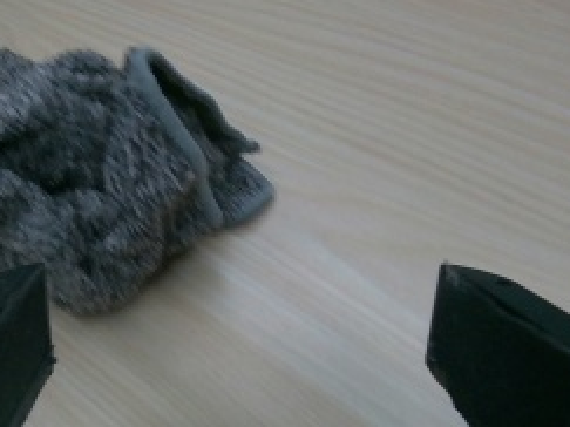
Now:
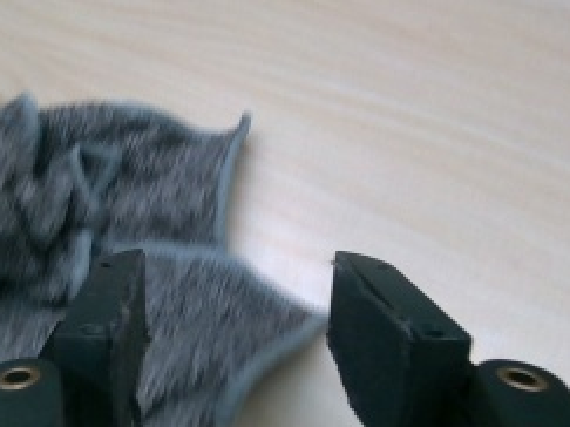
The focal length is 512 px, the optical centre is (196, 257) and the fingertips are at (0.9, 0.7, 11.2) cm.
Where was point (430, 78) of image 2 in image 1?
[422, 25]
